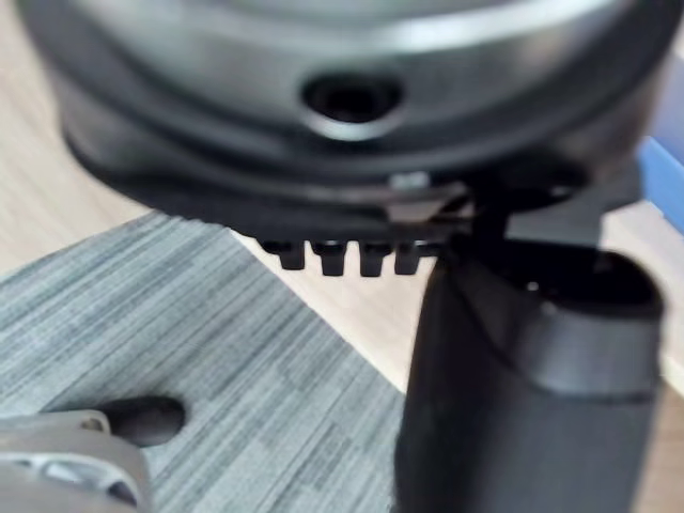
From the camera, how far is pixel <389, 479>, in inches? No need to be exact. Close to 23 inches.
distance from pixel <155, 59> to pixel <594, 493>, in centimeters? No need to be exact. It comes to 8 centimeters.
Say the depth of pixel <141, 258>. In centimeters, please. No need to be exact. 57 centimeters, roughly.
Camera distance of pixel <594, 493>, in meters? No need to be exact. The camera is 0.04 meters from pixel <594, 493>.
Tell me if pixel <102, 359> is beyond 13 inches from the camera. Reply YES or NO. YES.
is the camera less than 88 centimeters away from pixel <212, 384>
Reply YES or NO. YES.
